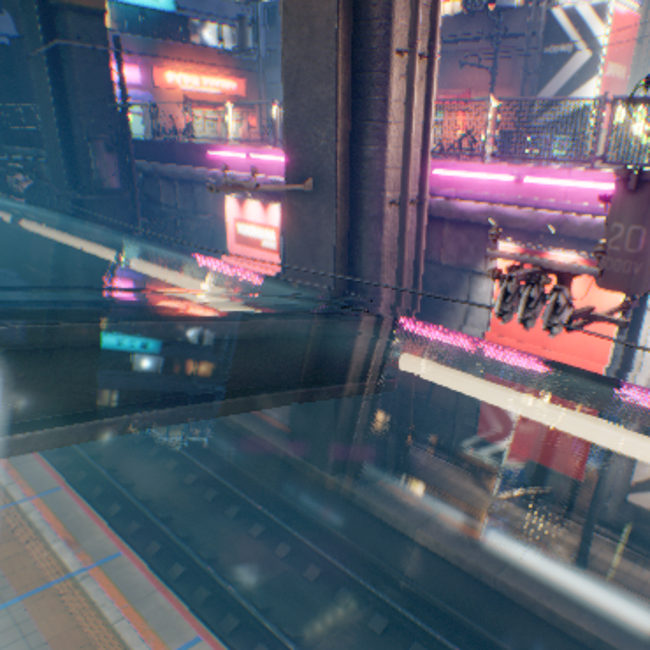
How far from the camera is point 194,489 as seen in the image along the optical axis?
49.0 feet

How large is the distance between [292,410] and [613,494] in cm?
760

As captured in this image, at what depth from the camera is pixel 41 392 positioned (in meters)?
1.55

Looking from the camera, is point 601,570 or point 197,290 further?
point 601,570

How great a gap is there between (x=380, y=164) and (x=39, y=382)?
10123 millimetres

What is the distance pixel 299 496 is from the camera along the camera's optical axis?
14021 millimetres

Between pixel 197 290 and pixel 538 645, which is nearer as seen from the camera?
pixel 197 290

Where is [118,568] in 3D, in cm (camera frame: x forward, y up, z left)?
(1035, -451, 375)

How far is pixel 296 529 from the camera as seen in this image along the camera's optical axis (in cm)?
1319

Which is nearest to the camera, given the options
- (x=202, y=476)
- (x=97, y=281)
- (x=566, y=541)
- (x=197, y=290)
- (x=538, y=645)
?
(x=197, y=290)

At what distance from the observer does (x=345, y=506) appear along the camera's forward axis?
510 inches

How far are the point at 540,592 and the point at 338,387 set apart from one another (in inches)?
368

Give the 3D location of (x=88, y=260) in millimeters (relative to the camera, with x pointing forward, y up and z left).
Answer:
(22622, 2205, 8645)

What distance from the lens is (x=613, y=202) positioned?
7.46m

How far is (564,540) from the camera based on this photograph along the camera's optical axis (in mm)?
10687

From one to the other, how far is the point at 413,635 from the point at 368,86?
10.2 meters

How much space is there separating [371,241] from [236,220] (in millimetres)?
7486

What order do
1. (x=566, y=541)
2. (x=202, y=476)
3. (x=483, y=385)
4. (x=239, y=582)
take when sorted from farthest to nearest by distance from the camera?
(x=202, y=476) > (x=239, y=582) > (x=566, y=541) > (x=483, y=385)

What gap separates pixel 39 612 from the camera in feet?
30.7

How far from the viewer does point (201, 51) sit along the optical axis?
42.2 meters

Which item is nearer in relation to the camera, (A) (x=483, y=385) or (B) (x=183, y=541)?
(A) (x=483, y=385)

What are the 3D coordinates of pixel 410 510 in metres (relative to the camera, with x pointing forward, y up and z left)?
(11.83, -4.10, -1.89)

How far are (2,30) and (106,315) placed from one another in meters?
41.1
